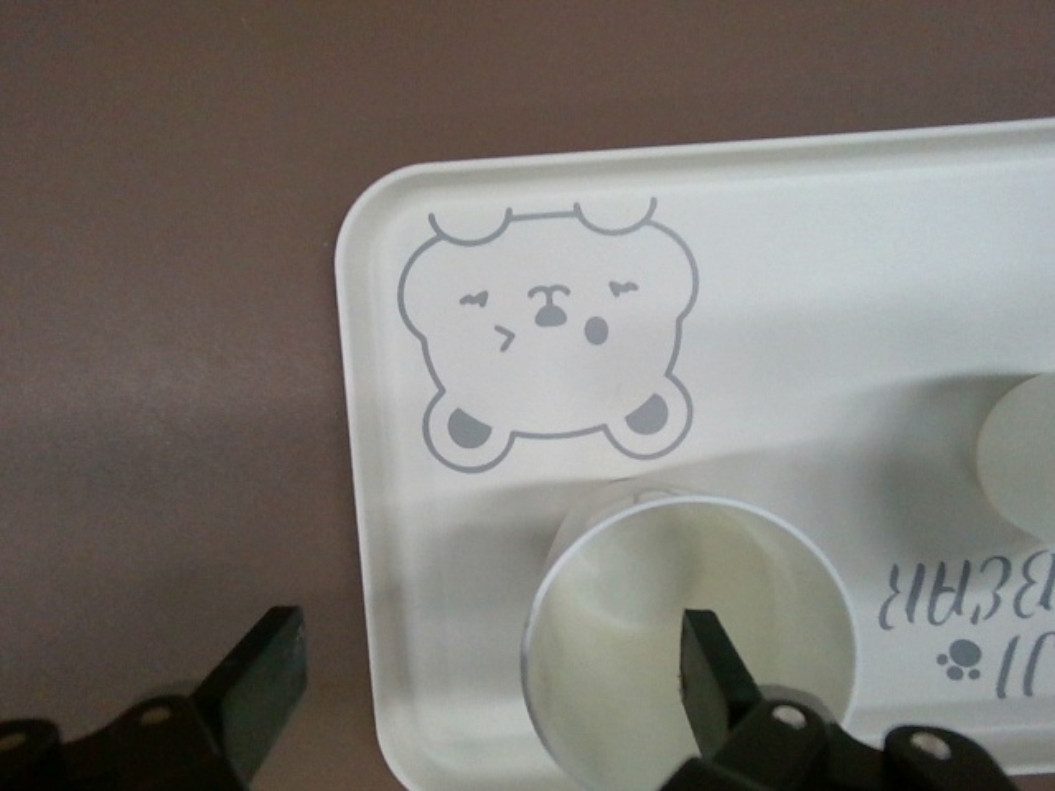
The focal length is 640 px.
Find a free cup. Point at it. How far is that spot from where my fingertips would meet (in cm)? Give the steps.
Where the fingertips would meet: pixel (492, 644), depth ≈ 16.4 cm
Free cup: pixel (1026, 454), depth ≈ 19.6 cm
Forward = object depth − fingertip depth = 19.6 − 16.4 = 3.2 cm
Right of the fingertips ≈ 16.3 cm
Down from the fingertips ≈ -4.6 cm
Straight-line distance = √(forward² + right² + down²) = √(3.2² + 16.3² + (-4.6)²) = 17.2 cm
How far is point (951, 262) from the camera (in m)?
0.221
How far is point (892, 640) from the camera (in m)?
0.227
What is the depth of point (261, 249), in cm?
22.4
